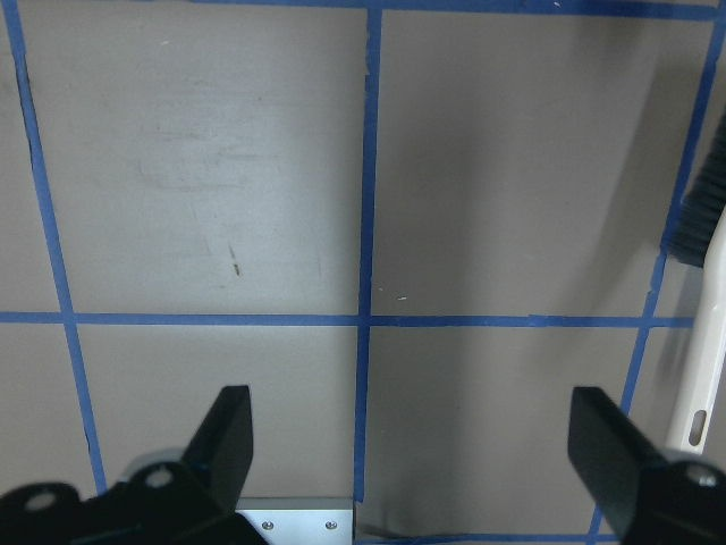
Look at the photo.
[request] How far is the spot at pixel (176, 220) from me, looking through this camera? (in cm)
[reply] 39.8 centimetres.
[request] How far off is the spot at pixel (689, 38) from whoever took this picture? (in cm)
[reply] 36.5 centimetres.
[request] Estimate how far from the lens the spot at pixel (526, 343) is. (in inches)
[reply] 17.7 inches.
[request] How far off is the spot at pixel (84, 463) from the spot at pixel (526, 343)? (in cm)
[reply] 40.8 centimetres.
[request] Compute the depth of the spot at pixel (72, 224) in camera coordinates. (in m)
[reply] 0.396 metres.
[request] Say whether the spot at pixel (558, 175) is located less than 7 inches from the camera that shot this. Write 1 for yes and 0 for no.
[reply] 0
